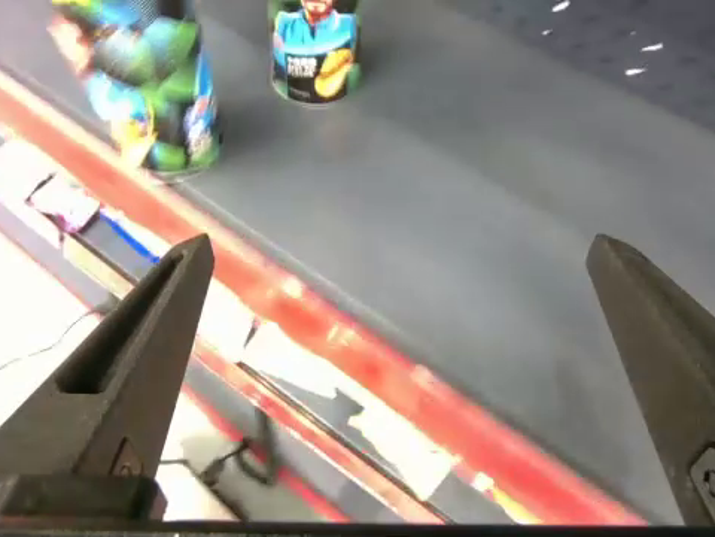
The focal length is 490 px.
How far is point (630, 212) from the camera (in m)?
0.342
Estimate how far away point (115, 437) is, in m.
0.074
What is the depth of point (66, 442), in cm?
6.6
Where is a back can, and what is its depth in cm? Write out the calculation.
Location: (318, 44)
Edges: (271, 53), (356, 51)
Size in pixels = √((356 - 271)² + (53 - 51)²) = 85 px
Physical size ≈ 5.9 cm
Depth = focal length × physical size / size in pixels = 490 × 5.9 / 85 = 34.0 cm
